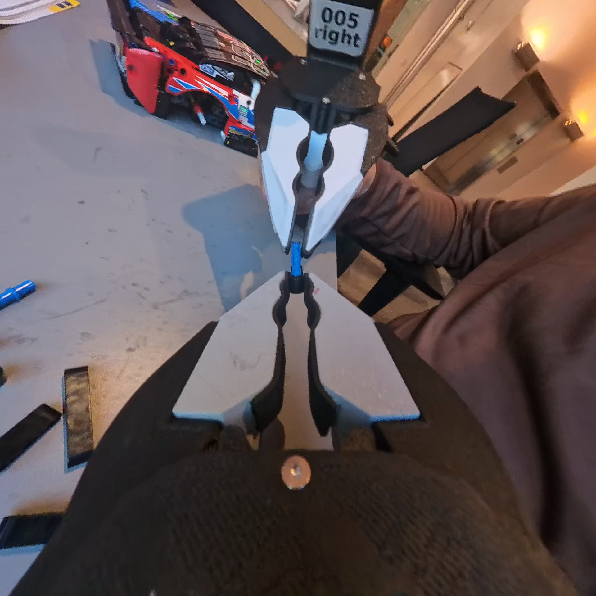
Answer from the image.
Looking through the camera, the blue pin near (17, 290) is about eleven centimetres away.
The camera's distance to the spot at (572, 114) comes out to four hundred two centimetres.
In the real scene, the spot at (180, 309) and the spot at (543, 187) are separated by five hundred sixty centimetres, point to point.
